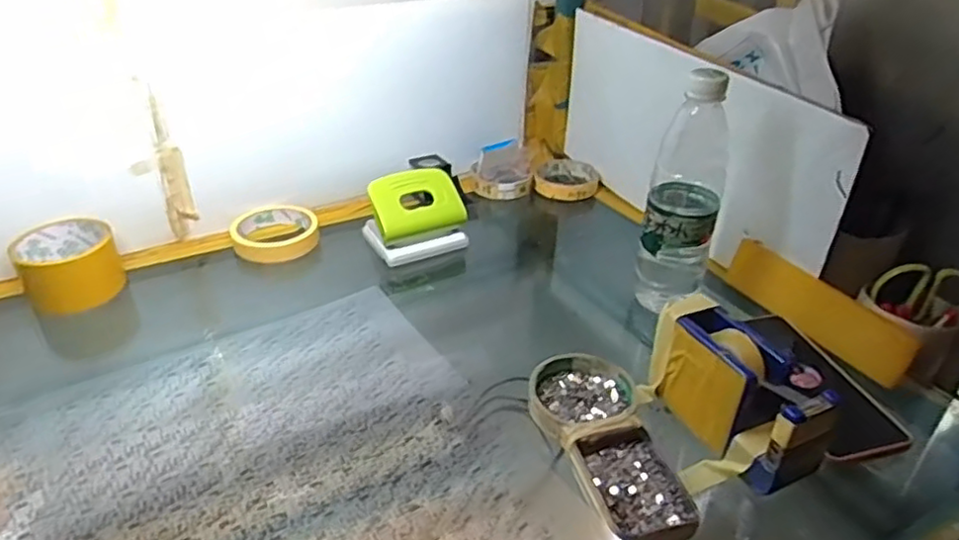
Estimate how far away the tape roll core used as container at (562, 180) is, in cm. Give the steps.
Edge pixels: (533, 180), (600, 180)
Actual size ≈ 8.9 cm
Size in pixels = 600 - 533 = 67 px
Focal length ≈ 660 px
Depth = focal length · actual size / size in pixels = 660 · 8.9 / 67 = 87.7 cm
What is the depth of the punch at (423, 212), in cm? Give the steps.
Edge pixels: (366, 221), (466, 221)
Actual size ≈ 11.0 cm
Size in pixels = 466 - 366 = 100 px
Depth = focal length · actual size / size in pixels = 660 · 11.0 / 100 = 72.6 cm
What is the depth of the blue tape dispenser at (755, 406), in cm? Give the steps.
Edge pixels: (697, 293), (697, 494)
Actual size ≈ 14.7 cm
Size in pixels = 494 - 293 = 201 px
Depth = focal length · actual size / size in pixels = 660 · 14.7 / 201 = 48.3 cm
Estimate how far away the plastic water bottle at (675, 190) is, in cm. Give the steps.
Edge pixels: (706, 68), (657, 314)
Actual size ≈ 22.9 cm
Size in pixels = √((706 - 657)² + (314 - 68)²) = 251 px
Depth = focal length · actual size / size in pixels = 660 · 22.9 / 251 = 60.2 cm
